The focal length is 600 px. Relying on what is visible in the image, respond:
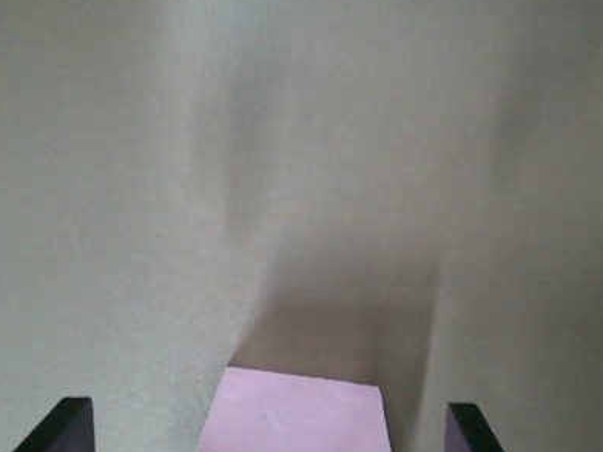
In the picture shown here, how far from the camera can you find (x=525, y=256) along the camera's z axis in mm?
217

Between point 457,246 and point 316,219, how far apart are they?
52mm

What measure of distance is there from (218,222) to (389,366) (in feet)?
0.276

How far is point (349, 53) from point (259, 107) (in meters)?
0.037

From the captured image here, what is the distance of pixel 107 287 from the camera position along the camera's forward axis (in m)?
0.229

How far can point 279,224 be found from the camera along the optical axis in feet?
0.724

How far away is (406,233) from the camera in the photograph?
8.60 inches

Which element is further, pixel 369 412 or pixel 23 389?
pixel 23 389

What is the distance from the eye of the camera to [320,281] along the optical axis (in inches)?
8.80

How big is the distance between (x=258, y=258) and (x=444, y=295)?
0.231 ft

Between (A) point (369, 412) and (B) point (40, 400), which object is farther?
(B) point (40, 400)

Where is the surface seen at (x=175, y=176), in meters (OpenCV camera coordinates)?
(-0.046, -0.018, 0.220)

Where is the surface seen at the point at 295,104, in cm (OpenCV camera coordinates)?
(-0.2, -4.4, 21.3)

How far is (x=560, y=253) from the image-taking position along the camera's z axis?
0.710 ft

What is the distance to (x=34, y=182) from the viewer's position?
8.79 inches

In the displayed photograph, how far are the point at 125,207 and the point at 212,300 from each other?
4.7cm

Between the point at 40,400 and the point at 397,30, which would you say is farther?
the point at 40,400

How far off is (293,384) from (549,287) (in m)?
0.101

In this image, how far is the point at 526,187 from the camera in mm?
213

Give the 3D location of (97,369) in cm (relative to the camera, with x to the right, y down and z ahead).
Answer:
(-7.9, 5.6, 23.4)

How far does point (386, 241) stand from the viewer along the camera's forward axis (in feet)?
0.720
